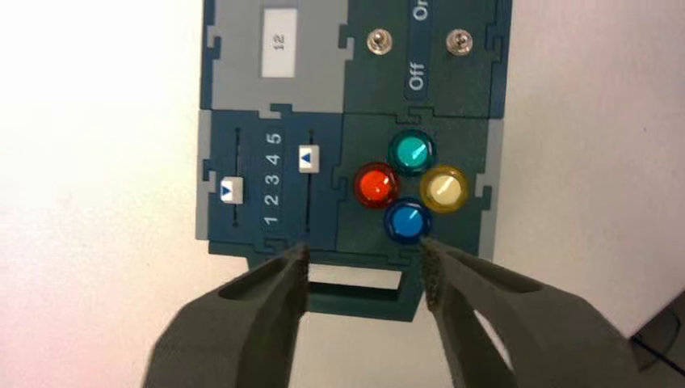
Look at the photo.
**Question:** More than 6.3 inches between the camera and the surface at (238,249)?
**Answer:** Yes.

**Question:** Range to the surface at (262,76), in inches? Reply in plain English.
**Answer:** Estimated at 10.1 inches.

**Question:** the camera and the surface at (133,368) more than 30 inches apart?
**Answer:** No.

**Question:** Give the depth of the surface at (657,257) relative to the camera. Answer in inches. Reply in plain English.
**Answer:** 12.1 inches or so.

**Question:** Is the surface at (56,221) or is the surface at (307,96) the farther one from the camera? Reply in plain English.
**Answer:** The surface at (56,221) sits farther back.

